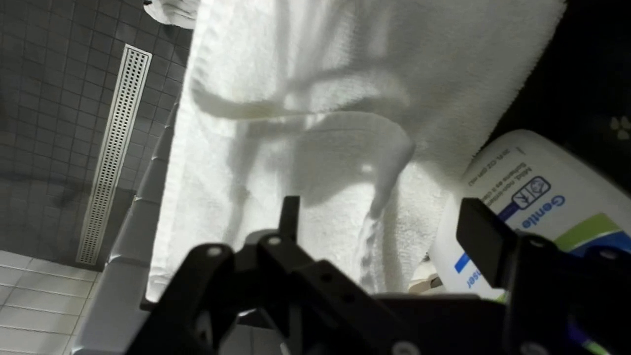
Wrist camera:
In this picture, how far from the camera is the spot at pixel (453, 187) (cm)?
The spot at pixel (453, 187) sits about 22.0 centimetres away.
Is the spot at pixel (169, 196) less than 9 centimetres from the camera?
no
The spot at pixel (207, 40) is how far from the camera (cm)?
Looks like 15.1 centimetres.
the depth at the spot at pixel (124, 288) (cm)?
Estimated at 26.5 centimetres.
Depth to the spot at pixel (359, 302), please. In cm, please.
Close to 8.5 centimetres.
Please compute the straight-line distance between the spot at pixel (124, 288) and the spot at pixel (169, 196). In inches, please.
~4.3 inches
